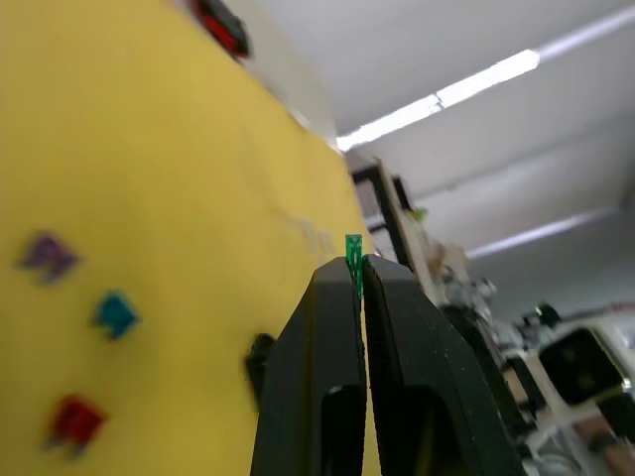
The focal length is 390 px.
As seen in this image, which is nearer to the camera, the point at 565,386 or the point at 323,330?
the point at 323,330

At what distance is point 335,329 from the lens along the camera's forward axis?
6.6 centimetres

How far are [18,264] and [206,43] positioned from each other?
31.9 centimetres

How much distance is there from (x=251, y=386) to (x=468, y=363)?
8.47 inches

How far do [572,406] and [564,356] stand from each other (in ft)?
0.101

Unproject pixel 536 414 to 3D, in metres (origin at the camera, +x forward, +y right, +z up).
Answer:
(0.249, 0.149, -0.119)

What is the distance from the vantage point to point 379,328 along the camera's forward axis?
0.072 meters

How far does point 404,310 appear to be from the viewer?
7.2 centimetres

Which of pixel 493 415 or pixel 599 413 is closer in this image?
pixel 493 415

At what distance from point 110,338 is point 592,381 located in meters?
0.277

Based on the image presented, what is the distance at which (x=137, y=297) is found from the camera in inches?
7.71

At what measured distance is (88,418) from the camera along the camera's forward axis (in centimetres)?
15.1

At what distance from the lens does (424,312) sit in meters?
0.072

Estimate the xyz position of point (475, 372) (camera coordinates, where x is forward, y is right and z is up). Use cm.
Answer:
(6.2, 2.7, -2.3)

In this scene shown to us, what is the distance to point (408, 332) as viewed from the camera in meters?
0.067

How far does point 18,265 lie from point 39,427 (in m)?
0.061

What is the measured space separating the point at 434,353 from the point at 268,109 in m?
0.477

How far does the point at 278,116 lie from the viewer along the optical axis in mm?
529

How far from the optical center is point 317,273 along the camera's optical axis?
8.4 centimetres

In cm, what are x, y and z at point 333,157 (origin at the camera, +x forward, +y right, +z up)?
(74.1, 4.3, 14.6)

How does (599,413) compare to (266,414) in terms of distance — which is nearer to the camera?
(266,414)
